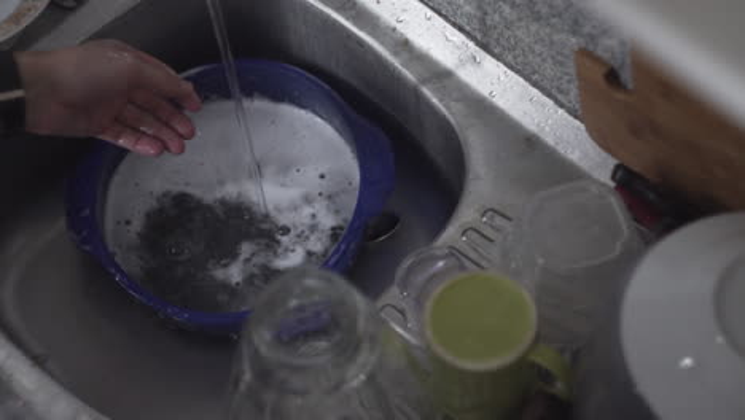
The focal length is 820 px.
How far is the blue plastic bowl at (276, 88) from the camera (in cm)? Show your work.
Edge pixels: (132, 295), (336, 91)
Actual size: about 28.8 cm
Size in pixels = sqrt((336 - 132)^2 + (295 - 91)^2) = 288 px
Distance from the camera = focal length * actual size / size in pixels = 820 * 28.8 / 288 = 82.0 cm
